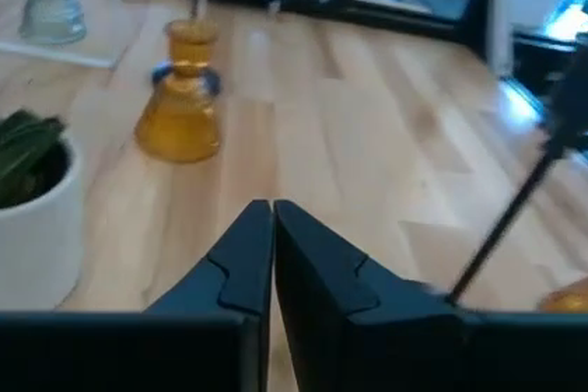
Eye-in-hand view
Is the separation between the plant pot near (7, 251) and the tool tip below 0.08 m?
=> no
